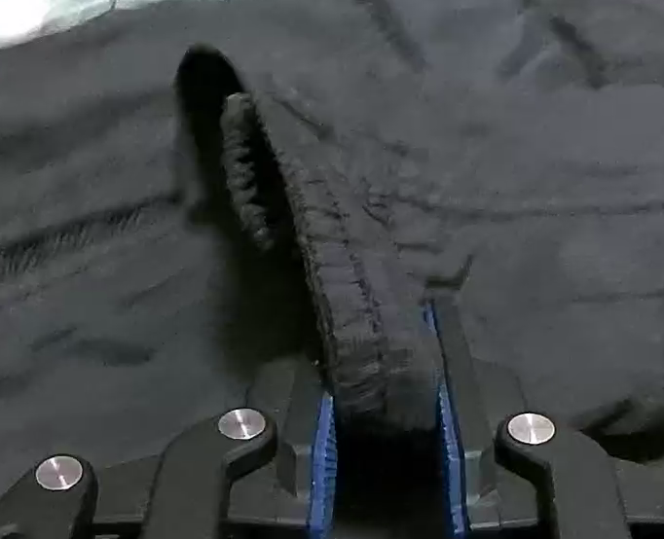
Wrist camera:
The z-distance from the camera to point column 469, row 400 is 3 in.
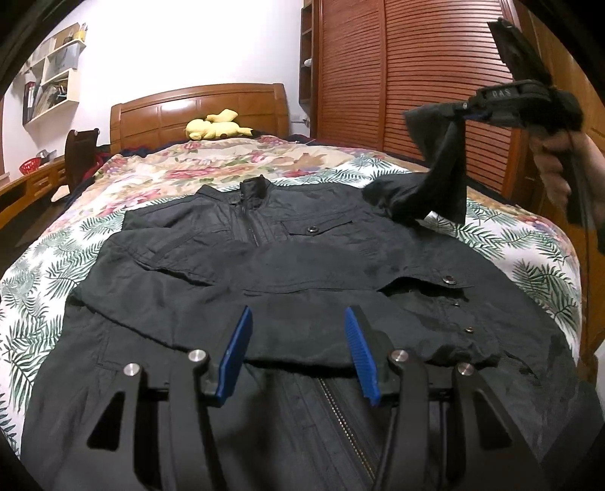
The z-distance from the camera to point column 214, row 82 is 56 in.
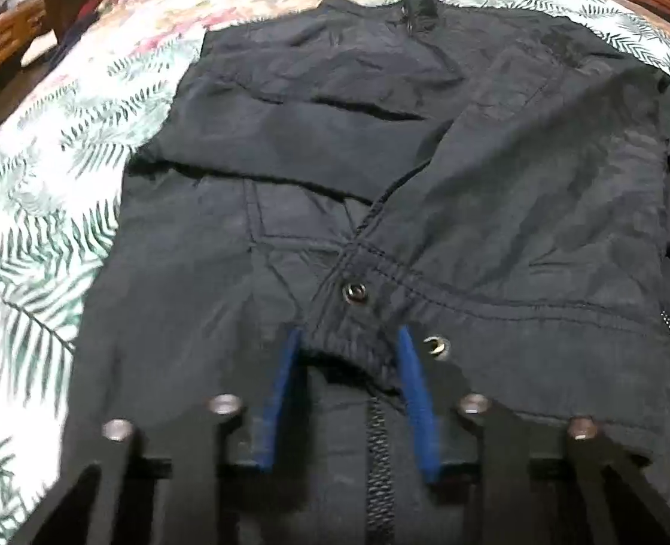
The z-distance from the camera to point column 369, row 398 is 4 in.
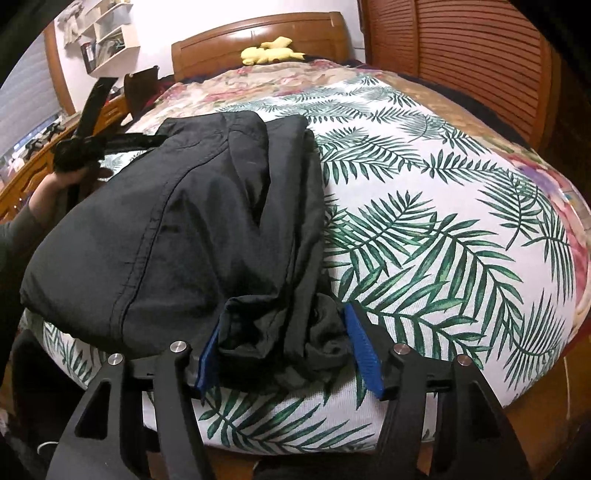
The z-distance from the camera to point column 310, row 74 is 38 in.
